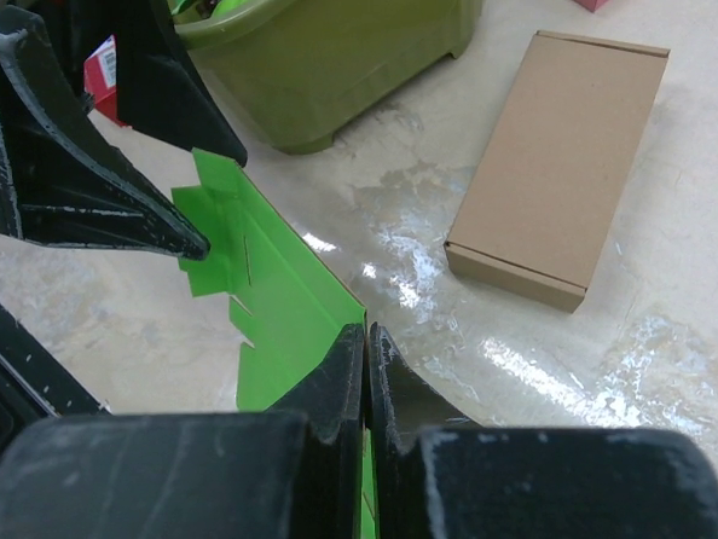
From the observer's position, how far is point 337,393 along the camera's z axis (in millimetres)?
89

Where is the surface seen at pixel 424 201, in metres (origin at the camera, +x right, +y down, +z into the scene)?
(0.053, -0.054, 0.379)

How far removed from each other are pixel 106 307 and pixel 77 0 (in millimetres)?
291

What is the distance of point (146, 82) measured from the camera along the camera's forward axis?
25.6cm

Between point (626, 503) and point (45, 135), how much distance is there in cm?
22.1

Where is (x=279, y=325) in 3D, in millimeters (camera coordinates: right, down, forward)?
(-38, 27, 231)

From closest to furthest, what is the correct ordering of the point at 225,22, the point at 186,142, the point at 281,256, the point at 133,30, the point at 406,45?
the point at 281,256 < the point at 133,30 < the point at 225,22 < the point at 186,142 < the point at 406,45

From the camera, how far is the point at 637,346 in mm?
308

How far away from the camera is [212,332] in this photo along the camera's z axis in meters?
0.39

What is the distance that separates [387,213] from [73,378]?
12.08 inches

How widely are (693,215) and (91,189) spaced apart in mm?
368

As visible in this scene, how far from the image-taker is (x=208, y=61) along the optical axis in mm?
289

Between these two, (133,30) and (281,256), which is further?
(133,30)

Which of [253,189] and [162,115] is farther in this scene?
[162,115]

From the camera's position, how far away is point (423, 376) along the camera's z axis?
1.108ft

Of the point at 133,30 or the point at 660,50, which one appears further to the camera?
the point at 660,50

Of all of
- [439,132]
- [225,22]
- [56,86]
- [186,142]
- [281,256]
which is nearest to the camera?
[56,86]

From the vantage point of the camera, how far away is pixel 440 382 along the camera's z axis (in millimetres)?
333

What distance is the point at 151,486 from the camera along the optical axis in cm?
3.1

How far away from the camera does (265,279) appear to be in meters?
0.23

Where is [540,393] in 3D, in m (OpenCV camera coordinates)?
(0.122, 0.083, 0.314)

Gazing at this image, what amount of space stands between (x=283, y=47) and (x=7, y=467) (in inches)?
11.81

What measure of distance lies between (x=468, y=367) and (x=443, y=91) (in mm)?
234
